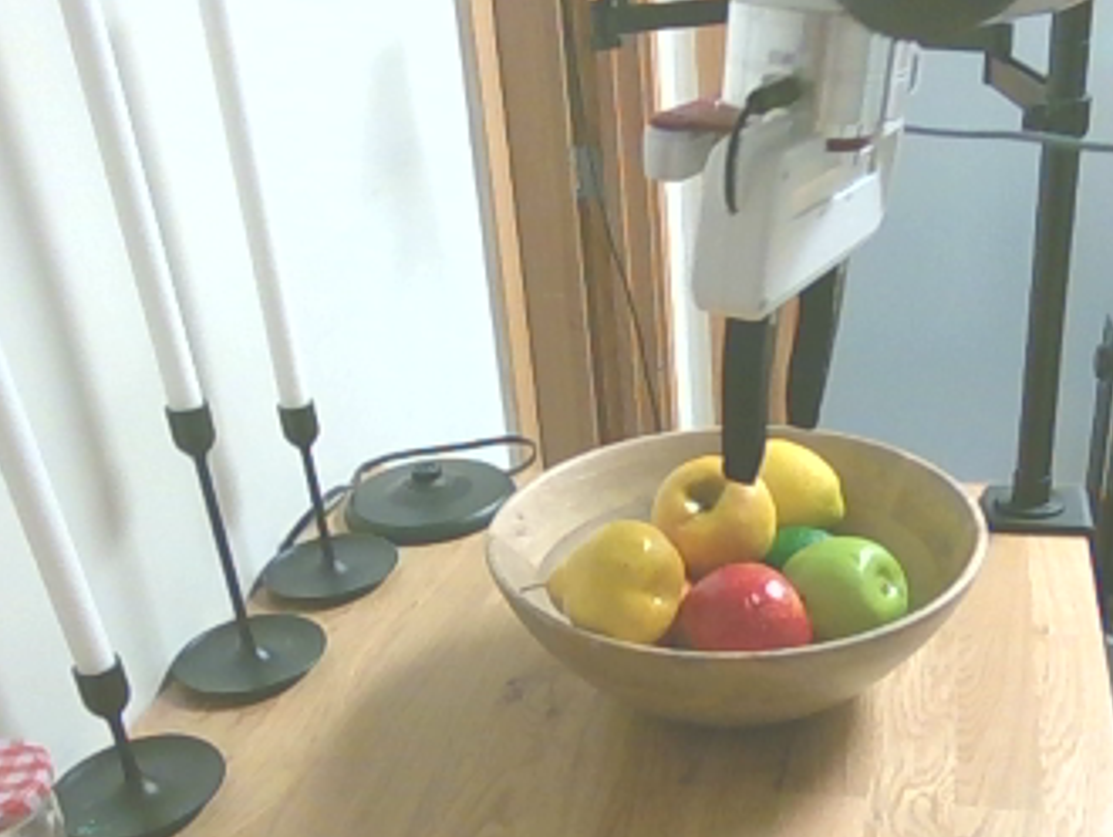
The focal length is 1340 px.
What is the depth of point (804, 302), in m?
0.729
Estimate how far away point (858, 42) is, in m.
0.590
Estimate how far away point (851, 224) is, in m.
0.691
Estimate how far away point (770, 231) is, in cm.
58.1
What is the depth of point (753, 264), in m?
0.584
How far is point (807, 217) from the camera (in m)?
0.624
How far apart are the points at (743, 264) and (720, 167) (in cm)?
4.2
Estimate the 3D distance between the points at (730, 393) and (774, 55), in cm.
15.6
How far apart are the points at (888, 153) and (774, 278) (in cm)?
16.5
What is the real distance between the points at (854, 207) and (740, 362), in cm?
11.3
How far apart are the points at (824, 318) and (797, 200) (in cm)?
12.3
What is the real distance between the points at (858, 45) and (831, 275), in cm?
14.4
